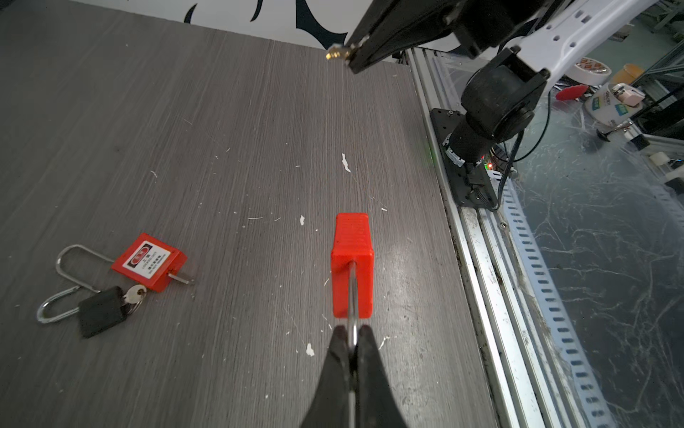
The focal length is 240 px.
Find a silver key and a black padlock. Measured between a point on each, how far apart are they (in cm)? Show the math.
Silver key: pixel (134, 296), depth ~ 22.8 cm
Black padlock: pixel (103, 311), depth ~ 21.4 cm
Offset across the image ~ 1.6 cm
Depth offset = 22.8 - 21.4 = 1.4 cm
Distance = sqrt(offset across the image**2 + depth offset**2) = sqrt(1.6**2 + 1.4**2) = 2.1 cm
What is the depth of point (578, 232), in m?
0.383
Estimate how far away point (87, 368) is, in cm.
20.3
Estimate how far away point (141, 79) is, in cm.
36.9
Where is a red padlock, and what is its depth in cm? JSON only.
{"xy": [150, 262], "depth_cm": 23.2}
